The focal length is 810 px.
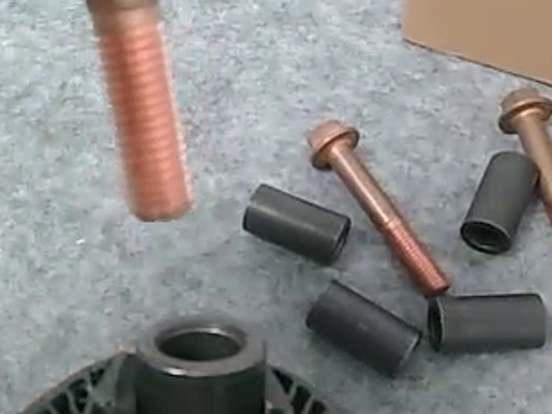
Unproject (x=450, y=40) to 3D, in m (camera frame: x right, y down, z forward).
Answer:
(0.070, -0.067, 0.334)

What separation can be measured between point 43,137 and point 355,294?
0.140 meters

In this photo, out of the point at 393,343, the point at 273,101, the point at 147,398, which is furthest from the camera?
the point at 273,101

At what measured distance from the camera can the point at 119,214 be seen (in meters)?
0.296

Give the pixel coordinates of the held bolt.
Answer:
(126, 56)

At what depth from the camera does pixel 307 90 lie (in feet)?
1.089

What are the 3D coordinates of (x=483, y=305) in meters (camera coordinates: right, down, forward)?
(0.066, 0.032, 0.260)

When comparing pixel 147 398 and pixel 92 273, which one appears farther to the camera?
pixel 92 273

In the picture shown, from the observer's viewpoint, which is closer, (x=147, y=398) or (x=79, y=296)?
(x=147, y=398)

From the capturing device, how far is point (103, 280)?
0.280 meters

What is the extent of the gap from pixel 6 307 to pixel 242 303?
0.081 m

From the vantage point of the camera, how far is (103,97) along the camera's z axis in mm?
326

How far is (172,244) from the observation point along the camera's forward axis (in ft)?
0.947

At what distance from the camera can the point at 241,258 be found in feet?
0.938

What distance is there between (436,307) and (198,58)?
14.9 cm

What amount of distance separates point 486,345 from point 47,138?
18.1 centimetres

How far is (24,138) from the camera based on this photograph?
0.316 meters

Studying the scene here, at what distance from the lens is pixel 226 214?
0.971ft
